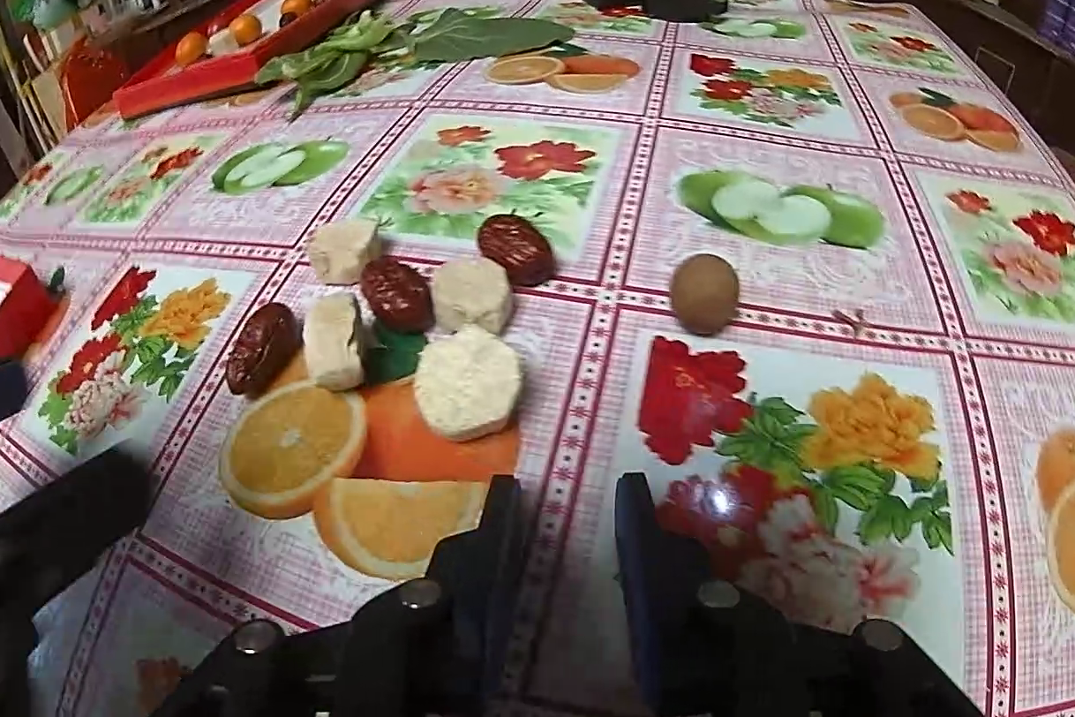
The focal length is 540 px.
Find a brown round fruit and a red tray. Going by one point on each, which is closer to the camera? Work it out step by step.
Brown round fruit: at (704, 290), depth: about 12.8 cm
Red tray: at (161, 86), depth: about 27.0 cm
Comparison: 12.8 < 27.0
Answer: brown round fruit
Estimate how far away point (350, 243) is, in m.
0.149
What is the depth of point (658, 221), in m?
0.168
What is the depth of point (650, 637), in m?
0.066
